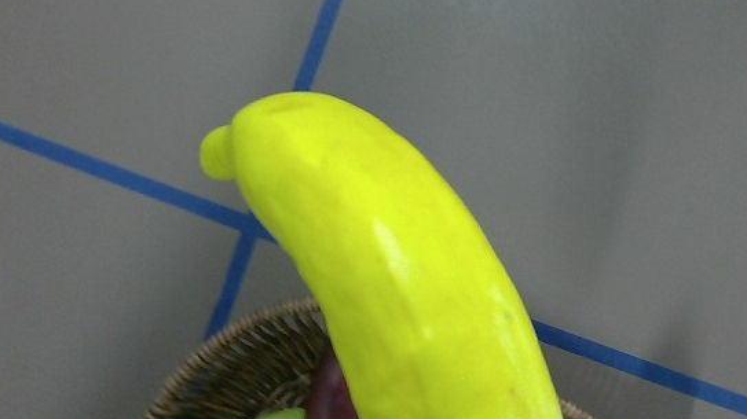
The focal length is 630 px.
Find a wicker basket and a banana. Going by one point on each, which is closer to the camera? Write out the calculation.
Wicker basket: pixel (251, 371), depth ~ 33.9 cm
Banana: pixel (431, 330), depth ~ 13.4 cm
Depths: 13.4 < 33.9
Closer: banana
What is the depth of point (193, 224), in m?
0.367
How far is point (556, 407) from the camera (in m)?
0.141
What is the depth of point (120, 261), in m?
0.367
